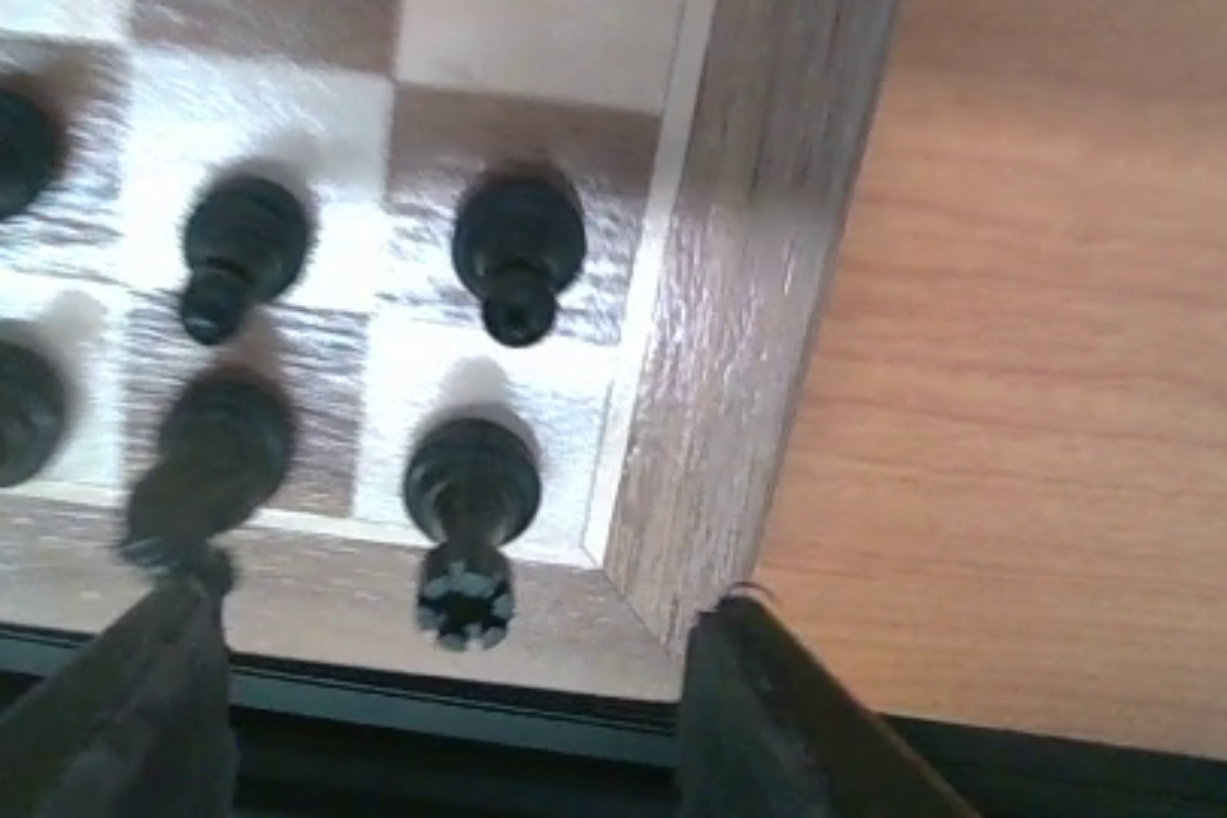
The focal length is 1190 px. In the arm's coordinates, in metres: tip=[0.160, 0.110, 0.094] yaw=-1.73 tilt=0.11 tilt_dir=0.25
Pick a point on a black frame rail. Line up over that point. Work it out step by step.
Black frame rail: at (395, 813)
Going straight down, the gripper lands at: (488, 357)
Error right in the image: about -0.017 m
Error up in the image: about -0.109 m
Image right, in the arm's axes = (cos(yaw), sin(yaw)) = (cos(-1.73), sin(-1.73)) = (-0.159, -0.987)
Image up, in the arm's axes = (-sin(yaw), cos(yaw)) = (0.987, -0.159)
Move = error right * image right + error up * image up = -0.017 * (-0.159, -0.987) + (-0.109) * (0.987, -0.159) = (-0.105, 0.034) m
Target = tip + move = (0.160, 0.110) + (-0.105, 0.034) = (0.055, 0.144) m
Distance to move = sqrt((-0.105)^2 + 0.034^2) = 0.110 m
Lined up before moving (within 0.02 m)? 0.110 >= 0.02, so no
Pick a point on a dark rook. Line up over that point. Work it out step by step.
Dark rook: at (471, 501)
Going straight down, the gripper lands at: (488, 357)
Error right in the image: about -0.002 m
Error up in the image: about -0.013 m
Image right, in the arm's axes = (cos(yaw), sin(yaw)) = (cos(-1.73), sin(-1.73)) = (-0.159, -0.987)
Image up, in the arm's axes = (-sin(yaw), cos(yaw)) = (0.987, -0.159)
Move = error right * image right + error up * image up = -0.002 * (-0.159, -0.987) + (-0.013) * (0.987, -0.159) = (-0.013, 0.004) m
Target = tip + move = (0.160, 0.110) + (-0.013, 0.004) = (0.147, 0.114) m
Distance to move = sqrt((-0.013)^2 + 0.004^2) = 0.014 m
Lined up before moving (within 0.02 m)? 0.014 < 0.02, so yes
